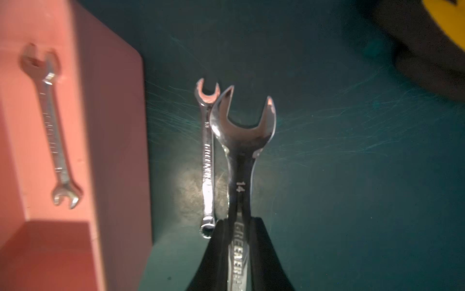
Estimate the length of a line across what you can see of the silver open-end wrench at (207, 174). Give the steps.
Real span ≈ 15.4 cm
Opposite edges: (207, 95), (207, 238)
Span in the image = 238 − 95 = 143 px
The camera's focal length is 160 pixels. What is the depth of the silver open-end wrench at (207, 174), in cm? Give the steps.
Distance from the camera = focal length × real span ÷ span in the image = 160 × 15.4 ÷ 143 = 17.2 cm
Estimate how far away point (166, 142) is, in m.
0.176
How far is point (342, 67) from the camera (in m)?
0.170
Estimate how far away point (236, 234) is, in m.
0.081
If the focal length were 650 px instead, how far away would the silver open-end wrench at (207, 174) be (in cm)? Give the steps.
Distance from the camera = focal length × real span ÷ span in the image = 650 × 15.4 ÷ 143 = 70.0 cm
